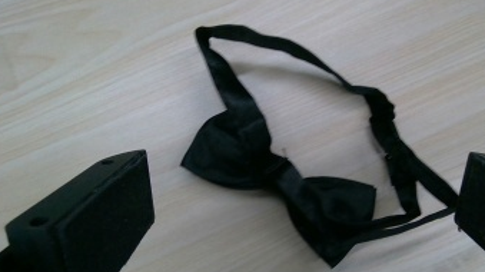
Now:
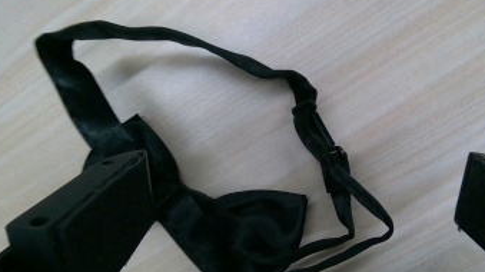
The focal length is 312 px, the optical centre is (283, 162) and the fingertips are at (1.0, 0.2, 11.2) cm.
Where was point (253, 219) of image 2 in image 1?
[334, 198]
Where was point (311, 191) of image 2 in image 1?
[378, 183]
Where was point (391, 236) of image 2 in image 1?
[446, 218]
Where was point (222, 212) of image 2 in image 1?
[312, 187]
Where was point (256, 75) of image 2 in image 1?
[348, 87]
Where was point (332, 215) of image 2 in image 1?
[396, 202]
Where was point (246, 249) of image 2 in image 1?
[334, 216]
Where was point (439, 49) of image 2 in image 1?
[476, 93]
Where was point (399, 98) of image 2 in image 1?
[446, 123]
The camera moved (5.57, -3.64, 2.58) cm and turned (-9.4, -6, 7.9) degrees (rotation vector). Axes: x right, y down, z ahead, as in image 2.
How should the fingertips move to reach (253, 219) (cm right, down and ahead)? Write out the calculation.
Match in image 1: (334, 198)
Lens distortion: small
Corrected for the turn = (334, 198) rotated by (9.4, 6, -7.9) degrees = (369, 137)
Disparity in x = 369 - 253 = 116 px
Pixels from centre = 369 - 283 = 86 px
Depth = (focal length * move right - pixels from centre * move ahead) / disparity = (312 * 5.57 - 86 * 2.58) / 116 = (1737.84 - 221.88) / 116 = 1515.96 / 116 = 13.1 cm
Right of the camera = (x - centre x) * depth / focal length = (253 - 283) * 13.1 / 312 = -1.3 cm
Down from the camera = (y - centre y) * depth / focal length = (219 - 162) * 13.1 / 312 = 2.4 cm
From the fingertips = (right, down, depth) - fingertips = (-1.3, 2.4, 13.1) - (1.0, 0.2, 11.2) = (-2.3, 2.2, 1.9) cm
Between the fingers? no
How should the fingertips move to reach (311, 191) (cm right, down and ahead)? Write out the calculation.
Match in image 1: (378, 183)
Lens distortion: small
Corrected for the turn = (378, 183) rotated by (9.4, 6, -7.9) degrees = (414, 115)
Disparity in x = 414 - 311 = 103 px
Pixels from centre = 414 - 283 = 131 px
Depth = (focal length * move right - pixels from centre * move ahead) / disparity = (312 * 5.57 - 131 * 2.58) / 103 = (1737.84 - 337.98) / 103 = 1399.86 / 103 = 13.6 cm
Right of the camera = (x - centre x) * depth / focal length = (311 - 283) * 13.6 / 312 = 1.2 cm
Down from the camera = (y - centre y) * depth / focal length = (191 - 162) * 13.6 / 312 = 1.3 cm
From the fingertips = (right, down, depth) - fingertips = (1.2, 1.3, 13.6) - (1.0, 0.2, 11.2) = (0.2, 1.1, 2.4) cm
Between the fingers? no
